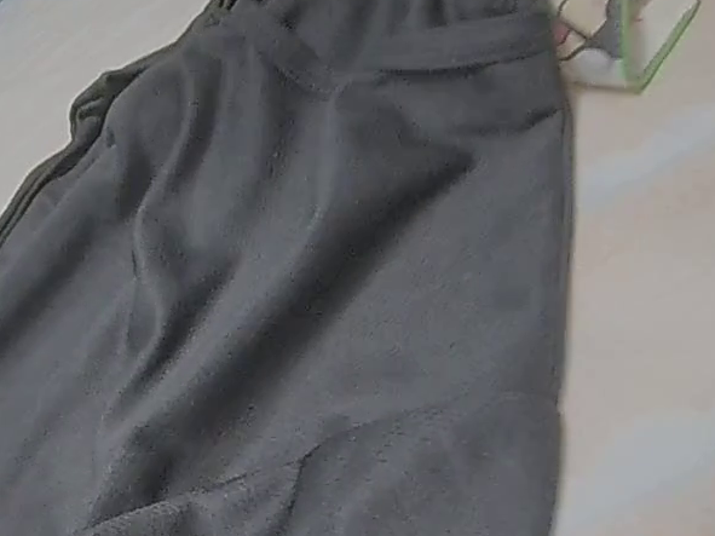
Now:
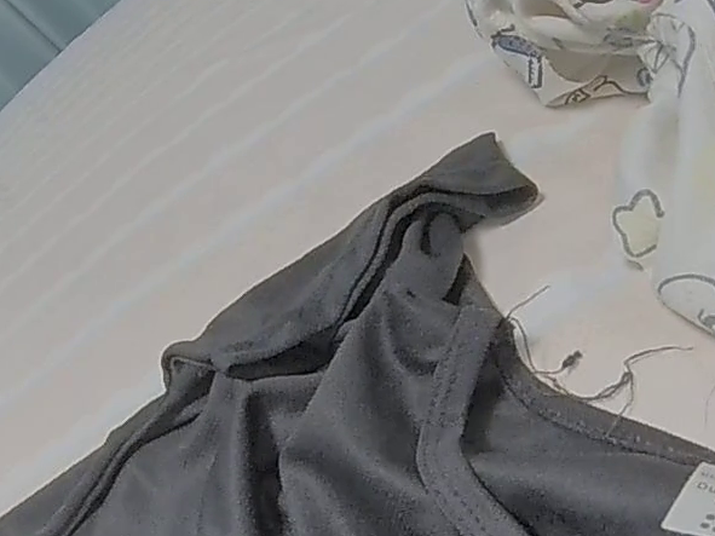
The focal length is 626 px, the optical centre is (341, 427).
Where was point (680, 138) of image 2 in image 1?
out of view
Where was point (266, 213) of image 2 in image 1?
[168, 36]
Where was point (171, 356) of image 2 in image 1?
[76, 110]
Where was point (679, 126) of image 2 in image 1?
out of view
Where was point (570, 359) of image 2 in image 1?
hidden
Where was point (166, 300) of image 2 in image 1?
hidden
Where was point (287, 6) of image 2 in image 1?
out of view
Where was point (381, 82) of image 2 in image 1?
out of view
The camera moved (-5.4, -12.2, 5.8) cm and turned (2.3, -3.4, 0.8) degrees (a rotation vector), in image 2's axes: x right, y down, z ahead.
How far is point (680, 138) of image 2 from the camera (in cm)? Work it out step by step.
Same point in image 1: out of view, so can't triangulate
Depth ≈ 13.9 cm
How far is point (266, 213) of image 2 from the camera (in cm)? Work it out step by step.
Same point in image 1: (168, 36)
Lens distortion: too large to triangulate
Depth ≈ 30.4 cm
